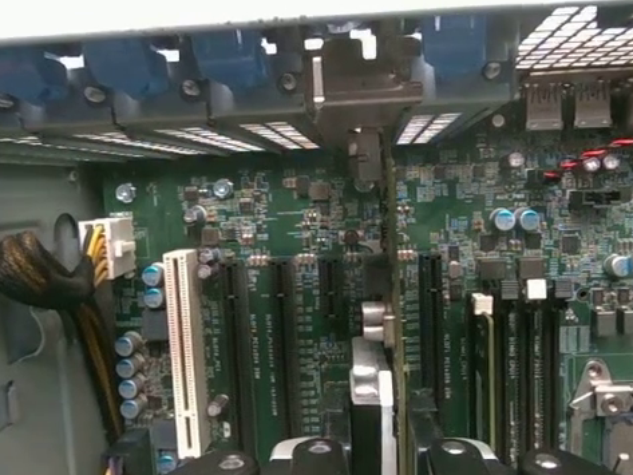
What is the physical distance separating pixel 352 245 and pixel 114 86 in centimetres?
13.2

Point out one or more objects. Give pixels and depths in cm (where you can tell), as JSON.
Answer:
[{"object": "motherboard", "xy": [552, 244], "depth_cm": 20.9}, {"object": "gpu", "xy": [374, 377]}]

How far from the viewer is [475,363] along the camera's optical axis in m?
0.212

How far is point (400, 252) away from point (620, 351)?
0.100 meters

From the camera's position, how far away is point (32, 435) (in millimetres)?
190

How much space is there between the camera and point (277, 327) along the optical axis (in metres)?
0.224

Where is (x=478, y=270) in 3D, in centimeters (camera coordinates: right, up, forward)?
(6.6, -1.4, 21.3)

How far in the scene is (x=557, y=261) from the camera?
8.26 inches

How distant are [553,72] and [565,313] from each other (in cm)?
9.8

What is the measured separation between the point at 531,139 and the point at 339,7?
0.163 metres

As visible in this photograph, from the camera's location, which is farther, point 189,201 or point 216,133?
point 189,201

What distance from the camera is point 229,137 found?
0.148m

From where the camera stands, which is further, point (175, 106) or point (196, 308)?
point (196, 308)

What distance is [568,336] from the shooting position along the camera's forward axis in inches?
8.34

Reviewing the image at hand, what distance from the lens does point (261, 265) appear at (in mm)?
223

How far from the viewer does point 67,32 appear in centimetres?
6.9

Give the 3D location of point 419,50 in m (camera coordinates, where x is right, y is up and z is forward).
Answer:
(0.020, 0.037, 0.103)

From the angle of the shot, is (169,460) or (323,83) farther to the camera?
(169,460)
